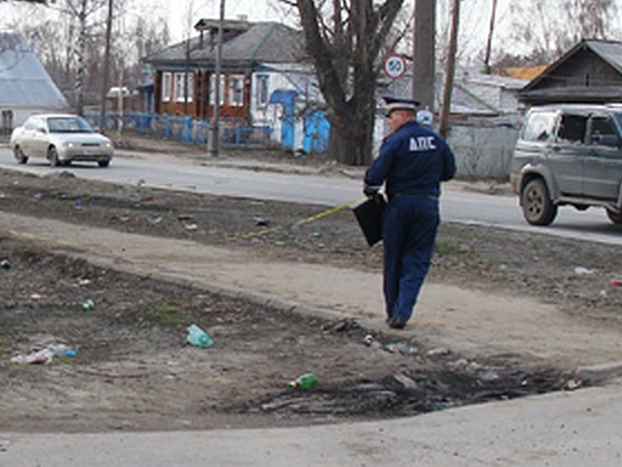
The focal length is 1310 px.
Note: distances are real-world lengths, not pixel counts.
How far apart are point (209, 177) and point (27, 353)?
27.2 metres

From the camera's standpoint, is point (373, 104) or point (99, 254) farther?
point (373, 104)

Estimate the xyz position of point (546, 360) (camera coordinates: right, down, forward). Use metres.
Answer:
(1.66, 0.90, 9.56)

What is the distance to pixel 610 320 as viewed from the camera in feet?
37.8

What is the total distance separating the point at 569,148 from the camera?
2152 centimetres

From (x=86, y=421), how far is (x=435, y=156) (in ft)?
13.8

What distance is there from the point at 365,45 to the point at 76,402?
127ft

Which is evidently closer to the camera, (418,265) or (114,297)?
(418,265)

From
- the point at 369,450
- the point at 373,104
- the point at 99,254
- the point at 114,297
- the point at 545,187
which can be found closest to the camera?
the point at 369,450

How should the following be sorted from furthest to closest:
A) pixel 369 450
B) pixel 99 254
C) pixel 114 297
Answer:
pixel 99 254
pixel 114 297
pixel 369 450

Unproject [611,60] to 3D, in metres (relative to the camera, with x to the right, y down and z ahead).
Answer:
(11.01, -6.38, 49.76)

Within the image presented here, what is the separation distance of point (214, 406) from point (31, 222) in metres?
12.7

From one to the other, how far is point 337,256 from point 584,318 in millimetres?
5376

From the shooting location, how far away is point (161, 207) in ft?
78.6

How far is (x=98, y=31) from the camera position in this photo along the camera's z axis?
217 feet

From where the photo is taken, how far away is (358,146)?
47721 millimetres

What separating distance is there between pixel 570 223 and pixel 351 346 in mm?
13470

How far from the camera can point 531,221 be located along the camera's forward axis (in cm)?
2234

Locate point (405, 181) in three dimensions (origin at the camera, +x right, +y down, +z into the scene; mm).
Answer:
(739, -416, 10530)

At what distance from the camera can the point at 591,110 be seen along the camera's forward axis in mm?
21552

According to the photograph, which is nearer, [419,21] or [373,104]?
[419,21]

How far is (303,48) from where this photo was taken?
4829 cm

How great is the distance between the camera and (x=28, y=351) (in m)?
9.55
